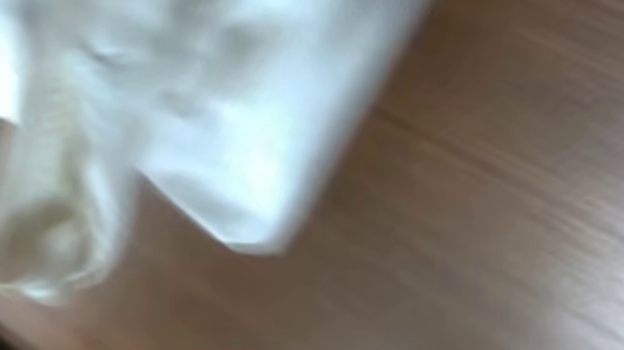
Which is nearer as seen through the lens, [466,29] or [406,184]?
[466,29]

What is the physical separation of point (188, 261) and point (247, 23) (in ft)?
0.333

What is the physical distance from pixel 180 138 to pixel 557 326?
0.370ft

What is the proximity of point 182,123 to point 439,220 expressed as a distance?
7.5 cm

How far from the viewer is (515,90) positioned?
14.7 cm

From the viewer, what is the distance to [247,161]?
0.582 feet

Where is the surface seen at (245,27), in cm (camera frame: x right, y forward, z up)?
(-1.7, 15.5, 3.7)

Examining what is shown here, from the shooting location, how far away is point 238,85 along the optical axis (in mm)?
164

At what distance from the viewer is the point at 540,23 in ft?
0.450

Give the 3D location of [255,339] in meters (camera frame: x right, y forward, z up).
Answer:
(-0.021, 0.231, -0.061)

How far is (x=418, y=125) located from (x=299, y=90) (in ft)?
0.099

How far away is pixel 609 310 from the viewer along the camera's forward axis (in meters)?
0.169

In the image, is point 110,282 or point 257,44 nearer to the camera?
point 257,44

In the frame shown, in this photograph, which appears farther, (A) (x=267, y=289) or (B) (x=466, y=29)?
(A) (x=267, y=289)

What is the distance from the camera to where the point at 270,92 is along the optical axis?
6.46 inches

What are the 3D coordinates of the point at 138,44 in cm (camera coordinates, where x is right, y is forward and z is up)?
(-4.7, 16.3, 3.5)

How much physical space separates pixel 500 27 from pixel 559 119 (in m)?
0.024

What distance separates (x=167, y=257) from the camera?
22.7 cm

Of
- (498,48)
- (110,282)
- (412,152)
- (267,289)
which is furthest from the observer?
(110,282)

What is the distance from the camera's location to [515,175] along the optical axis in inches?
6.21

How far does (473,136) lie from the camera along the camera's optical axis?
0.513 ft

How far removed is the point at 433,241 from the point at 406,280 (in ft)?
0.056

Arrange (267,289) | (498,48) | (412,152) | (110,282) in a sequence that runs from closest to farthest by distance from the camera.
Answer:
(498,48)
(412,152)
(267,289)
(110,282)
